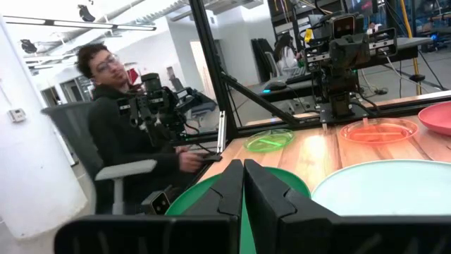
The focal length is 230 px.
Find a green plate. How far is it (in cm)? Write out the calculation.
Pixel: (270, 140)
Edge pixels: (244, 146), (294, 135)
Apparent span = √((294 − 244)² + (146 − 135)²) = 51 px
True span ≈ 15.6 cm
Distance from the camera = focal length × true span / apparent span = 230 × 15.6 / 51 = 70.4 cm
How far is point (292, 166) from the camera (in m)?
0.524
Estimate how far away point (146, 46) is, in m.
4.126
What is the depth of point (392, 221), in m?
0.035
